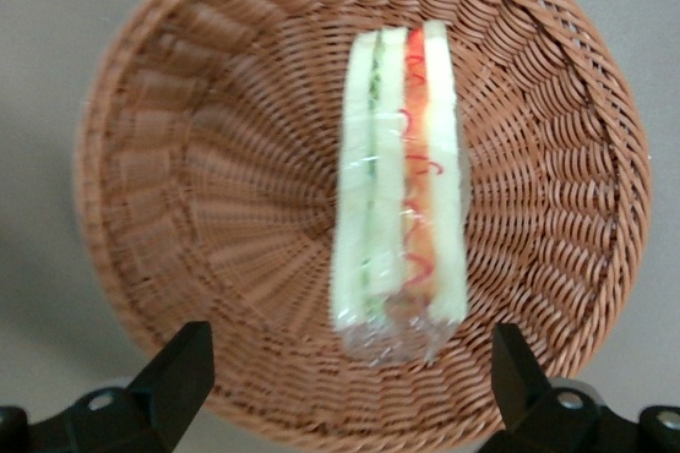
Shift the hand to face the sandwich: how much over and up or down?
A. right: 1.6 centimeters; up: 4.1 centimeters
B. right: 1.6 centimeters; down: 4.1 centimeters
A. right: 1.6 centimeters; up: 4.1 centimeters
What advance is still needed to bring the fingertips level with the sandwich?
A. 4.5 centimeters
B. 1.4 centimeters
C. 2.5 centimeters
C. 2.5 centimeters
